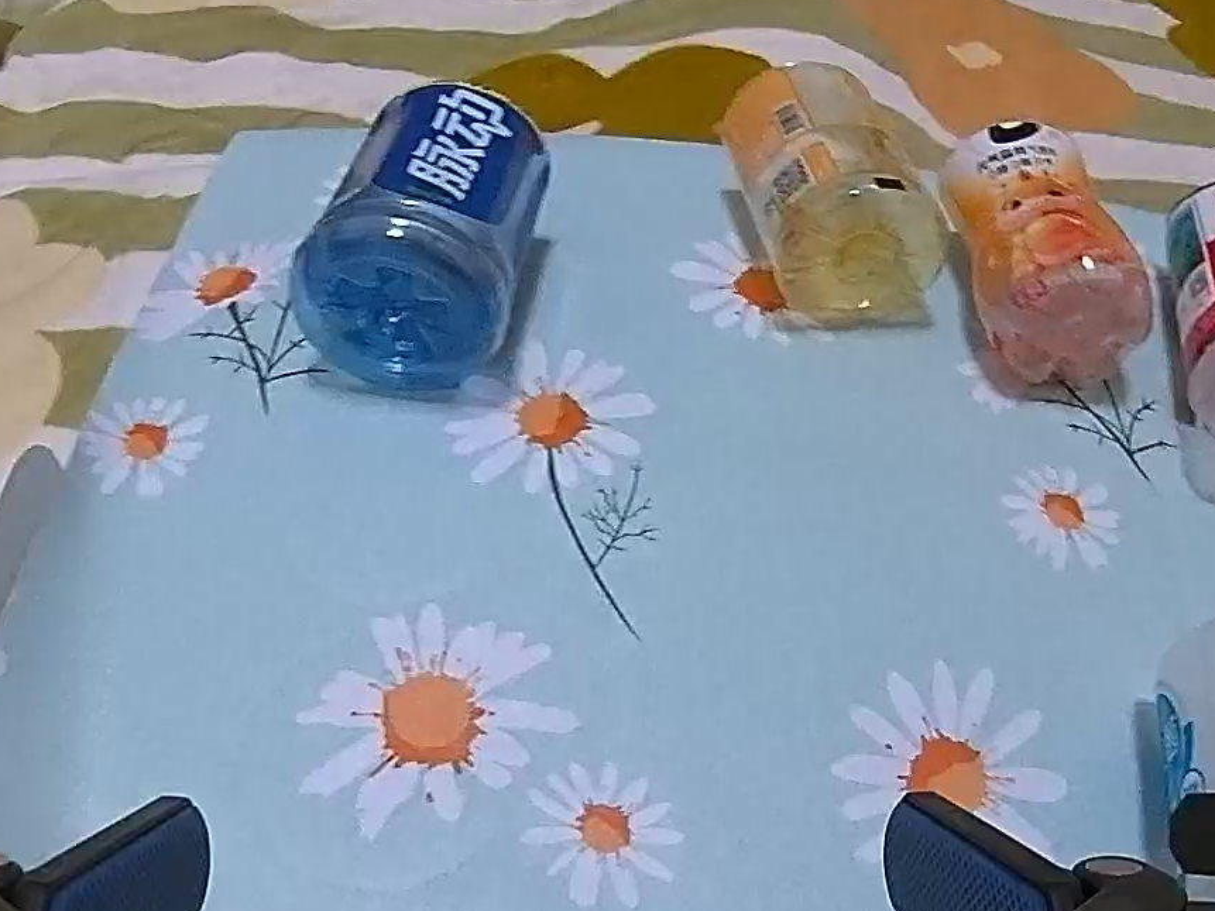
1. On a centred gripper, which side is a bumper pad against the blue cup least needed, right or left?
right
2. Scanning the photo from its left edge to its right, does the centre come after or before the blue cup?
after
